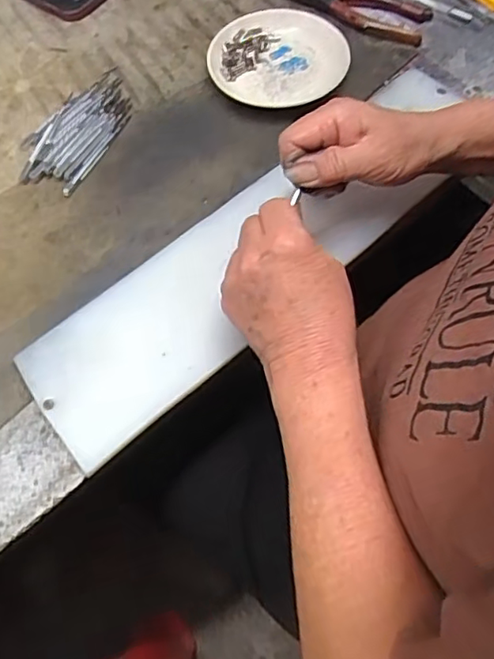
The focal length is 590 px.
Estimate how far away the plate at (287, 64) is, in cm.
52.9
